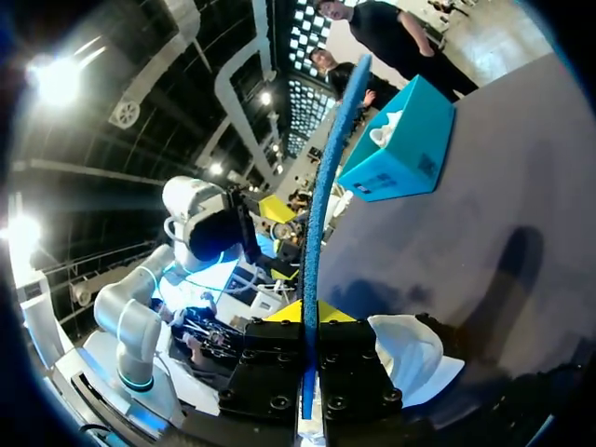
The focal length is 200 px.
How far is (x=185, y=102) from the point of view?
10.979ft

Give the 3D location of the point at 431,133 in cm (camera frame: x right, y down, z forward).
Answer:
(27.0, -21.4, 34.0)

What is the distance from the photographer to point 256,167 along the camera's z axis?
7316mm

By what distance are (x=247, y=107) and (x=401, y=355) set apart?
23.212 feet

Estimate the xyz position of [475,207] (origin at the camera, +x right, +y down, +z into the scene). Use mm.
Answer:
(254, -34, 223)

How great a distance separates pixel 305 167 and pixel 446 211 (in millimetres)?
6981

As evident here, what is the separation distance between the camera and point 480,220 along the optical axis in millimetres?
206

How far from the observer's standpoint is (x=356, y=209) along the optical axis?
2.554 ft

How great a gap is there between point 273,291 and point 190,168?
4.35 m

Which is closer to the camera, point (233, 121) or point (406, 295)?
point (406, 295)

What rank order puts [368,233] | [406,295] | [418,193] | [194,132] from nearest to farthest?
1. [406,295]
2. [418,193]
3. [368,233]
4. [194,132]

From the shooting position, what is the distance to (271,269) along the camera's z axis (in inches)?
10.99

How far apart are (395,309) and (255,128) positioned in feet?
24.92

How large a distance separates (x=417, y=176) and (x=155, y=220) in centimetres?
630.1

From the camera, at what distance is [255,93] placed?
5.20 metres

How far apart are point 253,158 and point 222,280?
659.1 centimetres

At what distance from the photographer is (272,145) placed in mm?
7254

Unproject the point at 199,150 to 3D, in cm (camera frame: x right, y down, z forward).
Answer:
(-334.4, -236.5, 486.2)

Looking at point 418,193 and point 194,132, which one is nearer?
point 418,193

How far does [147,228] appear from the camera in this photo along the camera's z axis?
13.903 ft

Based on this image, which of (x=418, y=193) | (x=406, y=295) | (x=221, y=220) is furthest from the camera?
(x=418, y=193)

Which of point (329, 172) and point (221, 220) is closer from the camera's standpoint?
point (329, 172)

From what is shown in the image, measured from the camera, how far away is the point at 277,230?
327.0 centimetres
